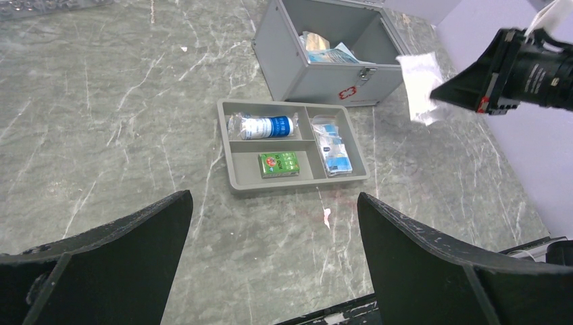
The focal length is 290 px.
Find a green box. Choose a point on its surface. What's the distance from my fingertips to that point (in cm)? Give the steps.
Where the fingertips would meet: at (273, 198), depth ≈ 14.9 cm
Green box: at (278, 163), depth ≈ 43.1 cm
Ahead = object depth − fingertip depth = 43.1 − 14.9 = 28.2 cm
Right of the fingertips ≈ -0.5 cm
Down from the fingertips ≈ -1.9 cm
Straight-line distance = √(ahead² + right² + down²) = √(28.2² + (-0.5)² + (-1.9)²) = 28.3 cm
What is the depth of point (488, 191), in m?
0.65
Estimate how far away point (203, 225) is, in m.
0.37
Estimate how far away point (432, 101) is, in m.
0.44
